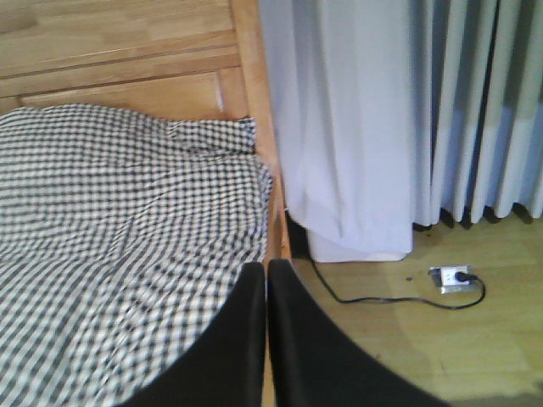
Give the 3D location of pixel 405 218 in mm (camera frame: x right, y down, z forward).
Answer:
(468, 106, 1375)

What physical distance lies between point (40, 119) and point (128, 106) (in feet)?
0.739

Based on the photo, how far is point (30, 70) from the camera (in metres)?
1.167

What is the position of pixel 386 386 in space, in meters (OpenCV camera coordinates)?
(0.018, 0.029, 0.062)

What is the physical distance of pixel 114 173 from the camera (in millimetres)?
1028

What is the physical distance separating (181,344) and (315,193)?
83.7 cm

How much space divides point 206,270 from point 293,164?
2.268 feet

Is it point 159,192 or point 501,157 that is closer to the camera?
point 159,192

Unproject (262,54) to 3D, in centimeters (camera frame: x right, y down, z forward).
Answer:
(0.3, -34.7, 111.4)

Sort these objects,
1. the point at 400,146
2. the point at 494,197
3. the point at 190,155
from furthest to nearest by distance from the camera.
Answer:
1. the point at 494,197
2. the point at 400,146
3. the point at 190,155

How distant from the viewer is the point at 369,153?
4.273ft

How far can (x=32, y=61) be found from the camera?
45.54 inches

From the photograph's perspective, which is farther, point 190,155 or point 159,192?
point 190,155

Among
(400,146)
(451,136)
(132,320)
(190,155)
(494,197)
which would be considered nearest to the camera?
(132,320)

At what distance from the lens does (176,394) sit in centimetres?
6.1

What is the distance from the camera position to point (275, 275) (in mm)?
106

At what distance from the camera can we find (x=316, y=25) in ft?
3.757

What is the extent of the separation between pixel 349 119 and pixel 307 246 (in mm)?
523

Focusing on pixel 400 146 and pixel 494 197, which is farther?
pixel 494 197

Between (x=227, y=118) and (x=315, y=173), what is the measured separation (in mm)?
331

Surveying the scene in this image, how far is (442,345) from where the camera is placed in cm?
117.3

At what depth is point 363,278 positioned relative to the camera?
1.431 metres

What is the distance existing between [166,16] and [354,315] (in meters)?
1.011
